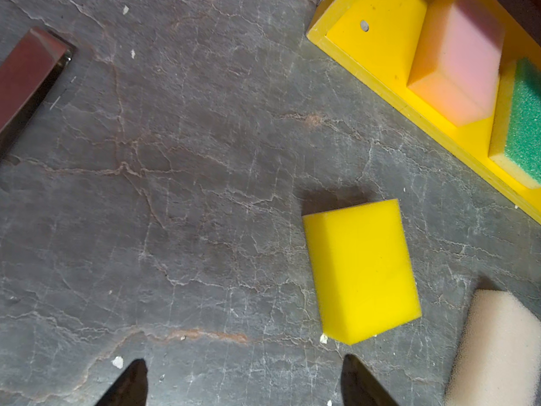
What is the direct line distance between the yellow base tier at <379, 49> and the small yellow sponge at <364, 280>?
around 0.193 m
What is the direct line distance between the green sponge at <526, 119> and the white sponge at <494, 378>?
around 0.237 m
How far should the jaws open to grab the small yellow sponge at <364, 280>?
around 0.075 m
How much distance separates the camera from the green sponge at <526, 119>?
around 0.299 m
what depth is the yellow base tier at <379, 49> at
around 0.263 m
